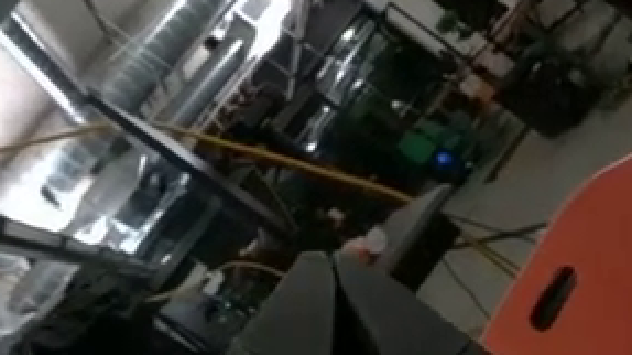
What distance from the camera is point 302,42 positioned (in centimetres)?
506.1

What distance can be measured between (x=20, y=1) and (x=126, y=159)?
5.949 ft

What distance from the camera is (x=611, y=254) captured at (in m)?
0.58

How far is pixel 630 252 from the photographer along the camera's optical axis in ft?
1.89

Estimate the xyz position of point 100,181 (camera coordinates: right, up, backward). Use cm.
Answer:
(-147.2, -2.9, -475.7)

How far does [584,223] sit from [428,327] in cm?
54.1

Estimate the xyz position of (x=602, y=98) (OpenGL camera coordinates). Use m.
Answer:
(1.620, 0.455, -4.152)

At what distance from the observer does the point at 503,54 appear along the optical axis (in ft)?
15.11

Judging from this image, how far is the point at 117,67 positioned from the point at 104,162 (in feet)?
2.30

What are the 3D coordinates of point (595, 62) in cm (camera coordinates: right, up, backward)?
(161.5, 66.9, -423.0)

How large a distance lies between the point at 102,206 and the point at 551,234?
4.45 metres

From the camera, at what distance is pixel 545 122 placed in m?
4.43

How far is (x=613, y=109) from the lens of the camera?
3913mm

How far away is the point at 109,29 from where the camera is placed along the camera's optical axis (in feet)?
14.44

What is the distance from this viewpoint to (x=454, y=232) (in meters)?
1.12

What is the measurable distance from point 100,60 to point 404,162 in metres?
2.19

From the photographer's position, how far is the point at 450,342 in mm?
76
